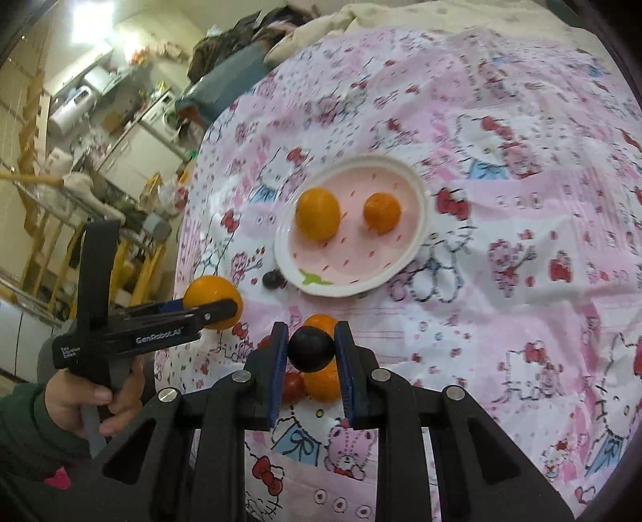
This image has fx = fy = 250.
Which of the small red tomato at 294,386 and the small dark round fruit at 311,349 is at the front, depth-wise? the small dark round fruit
